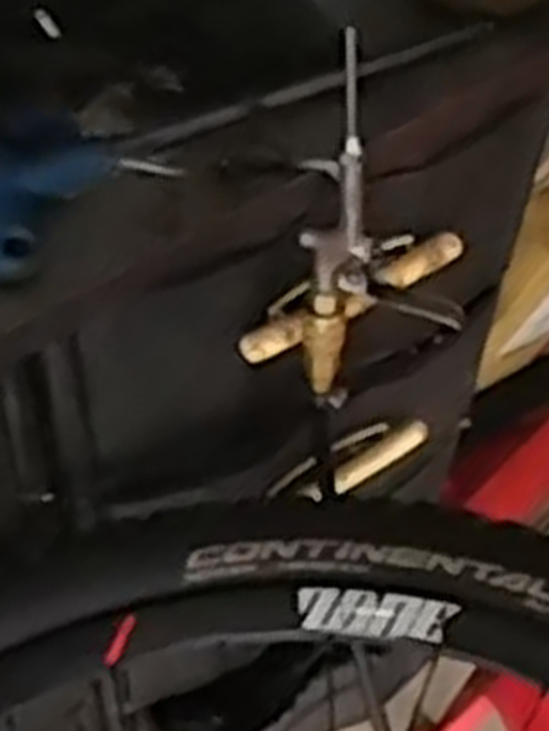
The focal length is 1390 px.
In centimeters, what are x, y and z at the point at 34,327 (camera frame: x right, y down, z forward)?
(-10.6, -1.7, 62.1)

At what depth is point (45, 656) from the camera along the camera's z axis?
0.764 metres

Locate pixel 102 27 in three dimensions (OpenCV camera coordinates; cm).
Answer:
(-8.7, -17.1, 69.5)

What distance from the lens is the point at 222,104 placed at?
0.669m

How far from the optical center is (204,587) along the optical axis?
2.464 feet

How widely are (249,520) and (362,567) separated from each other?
71mm

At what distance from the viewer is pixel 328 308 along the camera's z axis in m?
0.698

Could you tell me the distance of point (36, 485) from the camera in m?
0.763

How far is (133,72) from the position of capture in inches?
26.83

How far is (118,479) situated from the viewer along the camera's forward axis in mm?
831

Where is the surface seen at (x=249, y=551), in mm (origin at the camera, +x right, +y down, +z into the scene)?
(-13, 98, 748)

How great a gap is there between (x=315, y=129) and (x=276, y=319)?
0.373 feet

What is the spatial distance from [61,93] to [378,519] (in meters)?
0.281

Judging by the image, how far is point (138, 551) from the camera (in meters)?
0.769

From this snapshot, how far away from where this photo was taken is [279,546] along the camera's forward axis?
747mm
